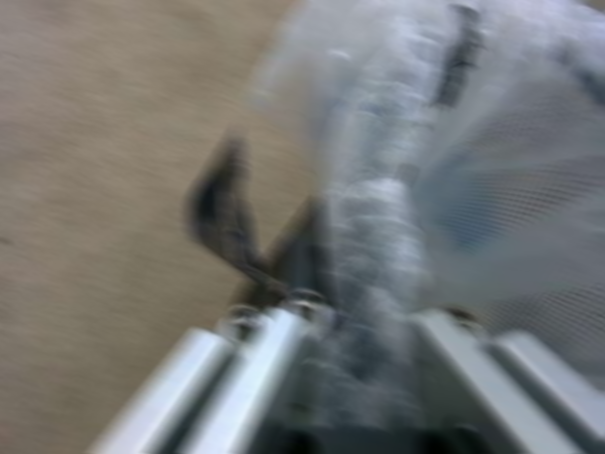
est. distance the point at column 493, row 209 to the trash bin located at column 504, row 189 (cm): 1.1
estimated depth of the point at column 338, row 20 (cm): 12.0
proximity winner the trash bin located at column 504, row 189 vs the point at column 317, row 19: point at column 317, row 19
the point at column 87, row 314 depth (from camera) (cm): 34.5
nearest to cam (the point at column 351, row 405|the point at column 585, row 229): point at column 351, row 405
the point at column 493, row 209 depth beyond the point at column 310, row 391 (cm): 9.4
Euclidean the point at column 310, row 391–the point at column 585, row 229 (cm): 17.9
